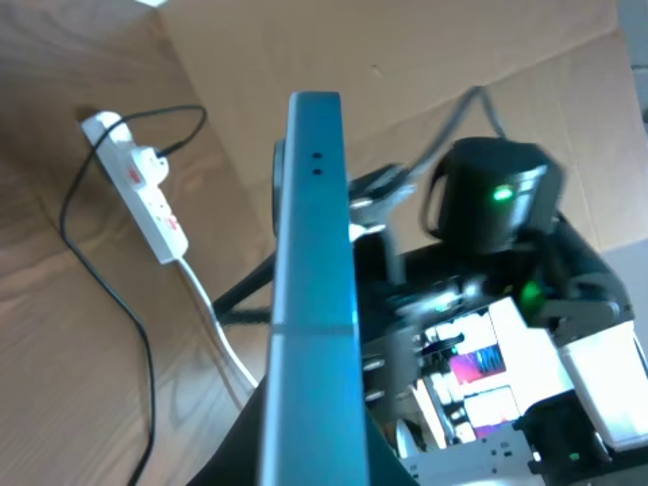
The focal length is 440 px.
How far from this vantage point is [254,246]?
37.21 inches

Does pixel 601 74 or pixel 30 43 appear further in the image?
pixel 601 74

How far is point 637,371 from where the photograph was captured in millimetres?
364

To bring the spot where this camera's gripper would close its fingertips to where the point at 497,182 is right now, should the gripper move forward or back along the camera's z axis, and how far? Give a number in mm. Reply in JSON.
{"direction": "forward", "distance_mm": 170}

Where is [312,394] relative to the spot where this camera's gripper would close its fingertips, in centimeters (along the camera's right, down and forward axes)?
(0.4, -1.1, -3.0)

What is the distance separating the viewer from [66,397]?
0.38 m

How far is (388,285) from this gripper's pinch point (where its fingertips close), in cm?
19.3

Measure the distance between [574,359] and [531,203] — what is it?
0.458ft

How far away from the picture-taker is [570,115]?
0.86 m

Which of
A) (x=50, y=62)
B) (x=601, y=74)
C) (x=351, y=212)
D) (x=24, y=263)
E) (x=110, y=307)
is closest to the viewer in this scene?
(x=351, y=212)

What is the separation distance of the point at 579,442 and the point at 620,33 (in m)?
0.73

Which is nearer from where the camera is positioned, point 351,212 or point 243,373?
point 351,212

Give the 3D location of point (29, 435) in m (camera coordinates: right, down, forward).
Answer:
(-0.235, 0.153, 0.333)

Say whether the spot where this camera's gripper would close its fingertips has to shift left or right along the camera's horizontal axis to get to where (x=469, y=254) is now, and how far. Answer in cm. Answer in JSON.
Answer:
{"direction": "right", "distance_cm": 10.3}

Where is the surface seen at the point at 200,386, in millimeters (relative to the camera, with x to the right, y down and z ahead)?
(-165, 192, 576)

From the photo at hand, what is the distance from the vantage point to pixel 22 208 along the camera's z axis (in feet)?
1.32

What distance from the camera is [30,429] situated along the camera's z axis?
336 mm

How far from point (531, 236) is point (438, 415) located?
8.412 ft

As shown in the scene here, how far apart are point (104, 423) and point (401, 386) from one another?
31.3cm

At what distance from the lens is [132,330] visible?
1.611ft

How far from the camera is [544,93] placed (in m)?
0.85

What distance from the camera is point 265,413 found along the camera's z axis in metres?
0.06

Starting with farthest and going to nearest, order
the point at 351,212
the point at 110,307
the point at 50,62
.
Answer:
the point at 50,62 → the point at 110,307 → the point at 351,212

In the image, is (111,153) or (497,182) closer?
(497,182)

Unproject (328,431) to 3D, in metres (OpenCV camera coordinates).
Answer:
(0.001, 0.027, 0.062)

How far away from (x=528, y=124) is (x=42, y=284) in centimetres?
86.5

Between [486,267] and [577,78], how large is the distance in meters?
0.71
